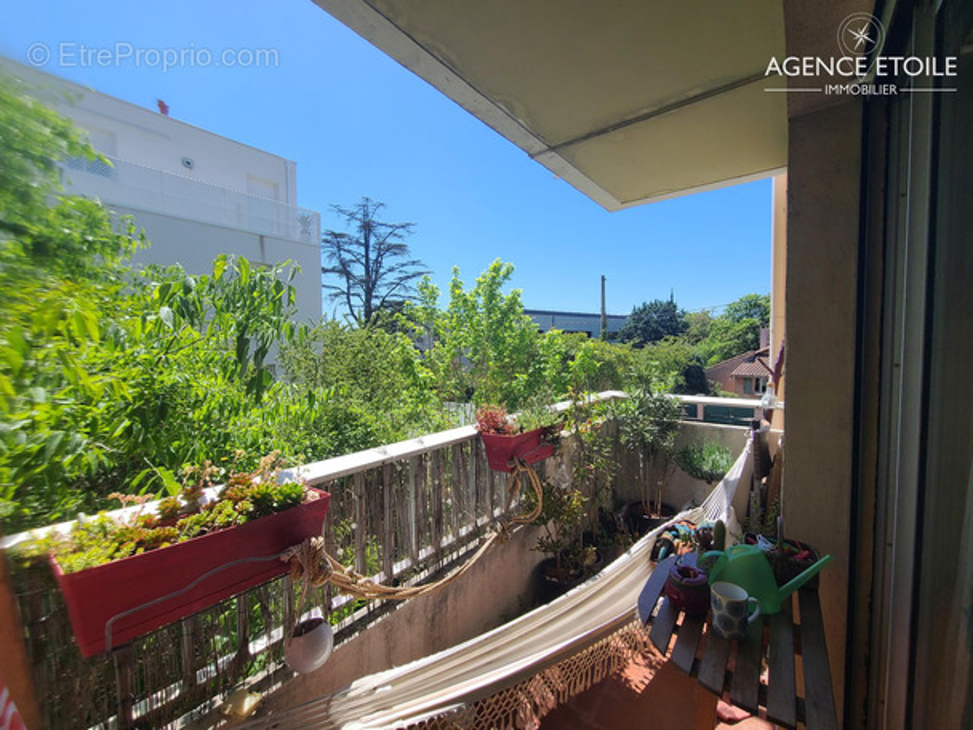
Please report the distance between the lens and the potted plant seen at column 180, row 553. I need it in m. 0.860m
